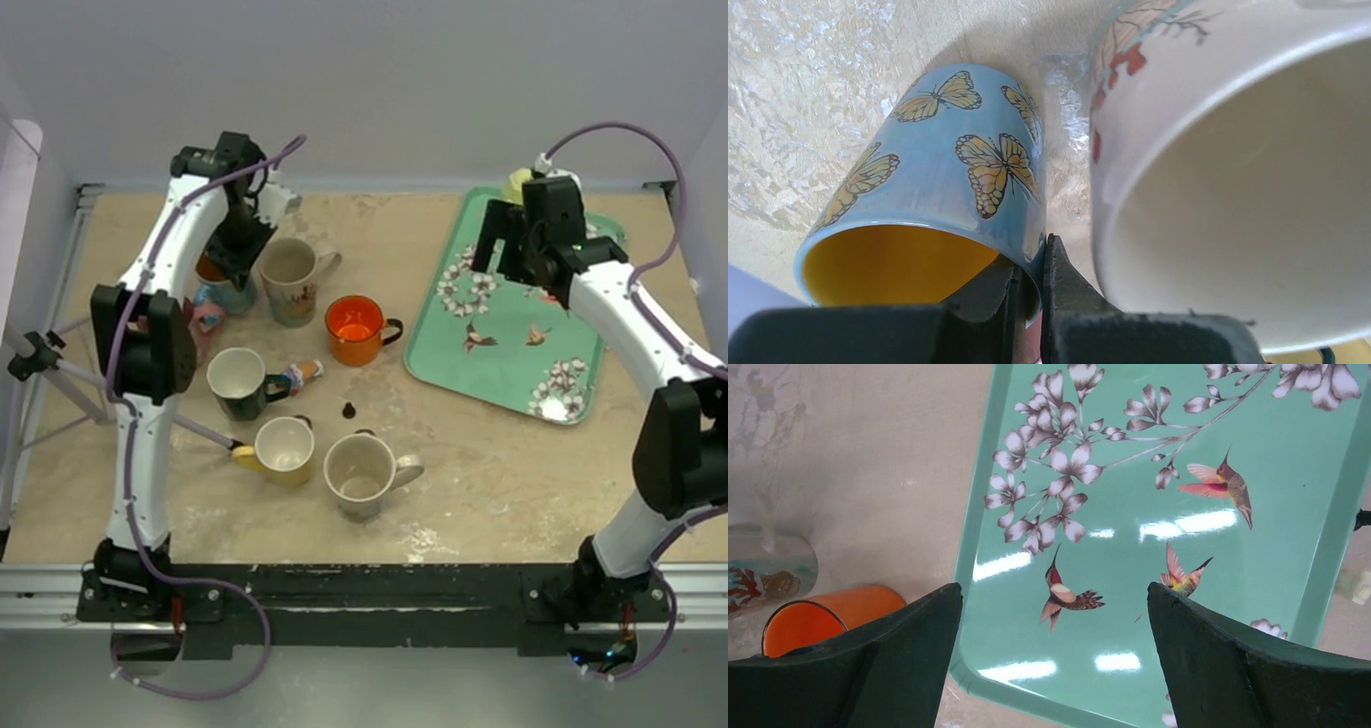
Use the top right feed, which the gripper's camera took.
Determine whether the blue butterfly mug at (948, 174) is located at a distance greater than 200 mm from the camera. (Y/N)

N

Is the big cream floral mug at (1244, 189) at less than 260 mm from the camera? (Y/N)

Y

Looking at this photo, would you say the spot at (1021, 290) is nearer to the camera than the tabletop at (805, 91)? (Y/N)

Y

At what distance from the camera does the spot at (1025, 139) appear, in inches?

about 5.6 in

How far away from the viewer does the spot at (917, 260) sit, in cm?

about 15.2 cm

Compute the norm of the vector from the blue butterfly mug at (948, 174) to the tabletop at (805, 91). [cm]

about 15.9 cm

